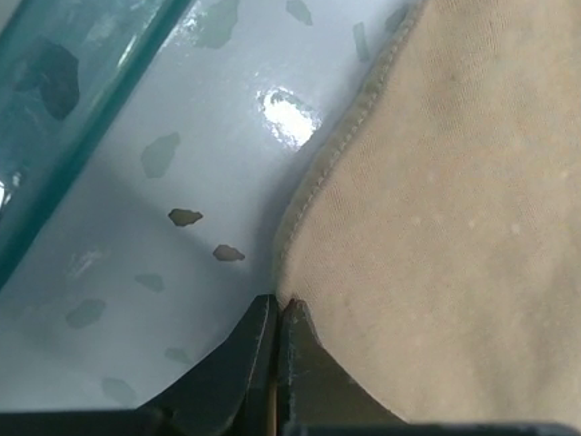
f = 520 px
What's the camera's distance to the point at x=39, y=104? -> 13 cm
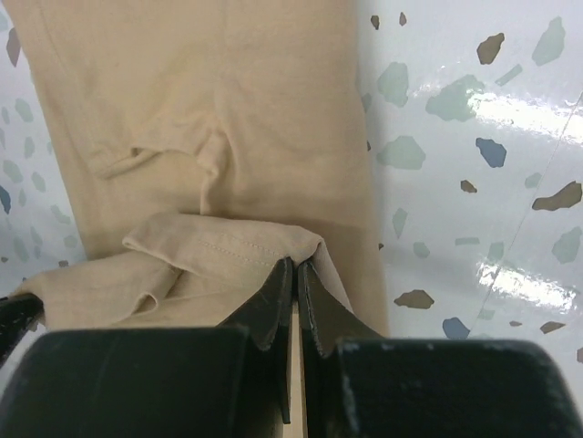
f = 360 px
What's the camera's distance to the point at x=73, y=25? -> 21 cm
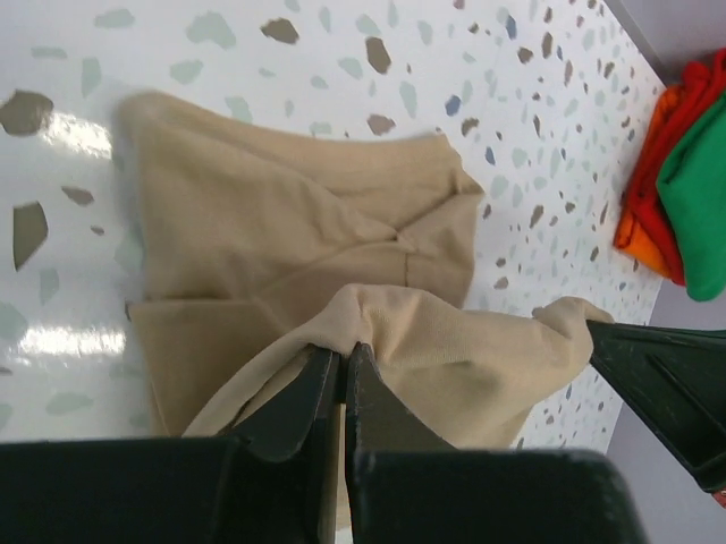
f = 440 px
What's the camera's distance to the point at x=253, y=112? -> 22 cm
